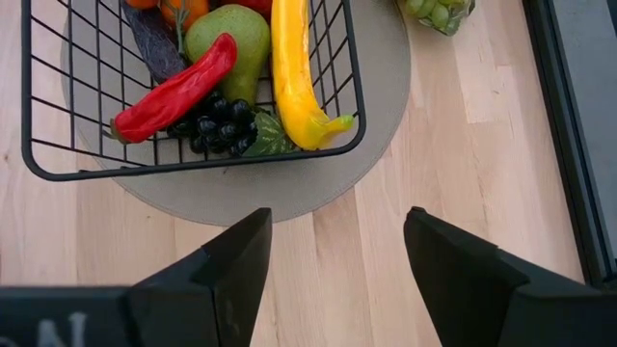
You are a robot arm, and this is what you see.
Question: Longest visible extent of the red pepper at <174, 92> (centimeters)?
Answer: ~12.8 cm

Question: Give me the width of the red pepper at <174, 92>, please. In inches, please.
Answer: ~1.2 in

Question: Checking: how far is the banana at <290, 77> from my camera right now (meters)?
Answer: ~0.265 m

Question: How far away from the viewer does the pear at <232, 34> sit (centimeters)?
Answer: ~27.6 cm

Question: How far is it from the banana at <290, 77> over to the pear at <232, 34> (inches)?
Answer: ~2.7 in

